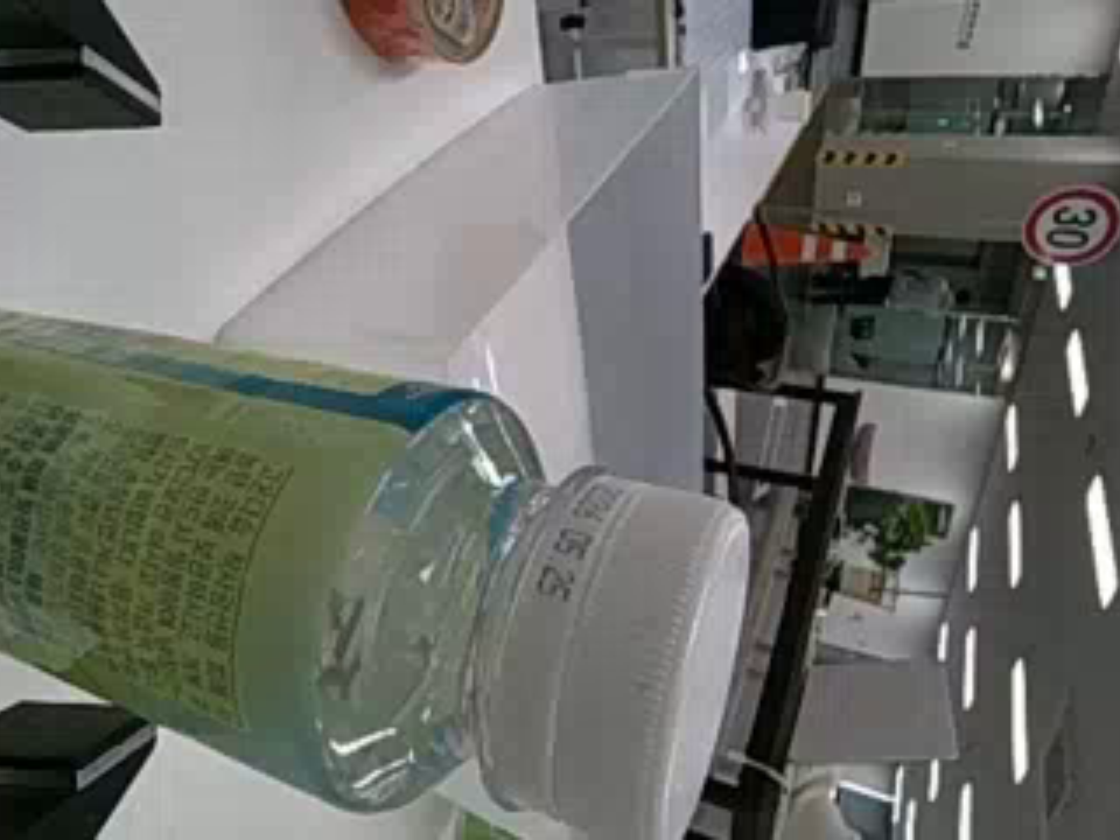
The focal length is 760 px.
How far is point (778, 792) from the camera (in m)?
1.17
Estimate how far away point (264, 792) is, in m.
0.29
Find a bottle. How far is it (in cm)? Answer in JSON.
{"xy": [267, 540], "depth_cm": 8.2}
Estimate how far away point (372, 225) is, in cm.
27.9
